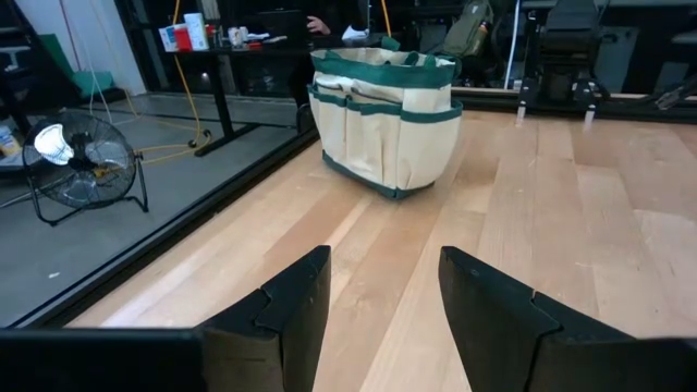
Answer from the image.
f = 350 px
Is distance camera to pixel column 108, row 86 smaller than 2000 millimetres?
=> no
What's the distance from my viewpoint to pixel column 291, row 160? I need it in millimeters. Roughly is fine. Answer in a sentence.
=> Measured from the camera, pixel column 291, row 160 is 510 millimetres away.
Let me know the depth of pixel column 345, row 212. I need it in millimeters. Roughly is fine. Answer in a sentence.
=> Along the camera's viewing axis, pixel column 345, row 212 is 384 millimetres out.
At what distance from the camera does pixel column 269, row 274 appear? I need it in millimeters. Roughly is fine. Answer in a sentence.
=> The distance between the lens and pixel column 269, row 274 is 306 millimetres.
How far from pixel column 269, row 274 is pixel column 635, row 17? I need it in millimeters. Roughly is fine. Answer in a sentence.
=> Pixel column 269, row 274 lies at a distance from pixel column 635, row 17 of about 1151 millimetres.
the depth at pixel column 137, row 139? I need it in millimeters. Roughly is fine. Answer in a sentence.
=> By my estimate, pixel column 137, row 139 is 2999 millimetres from the camera.
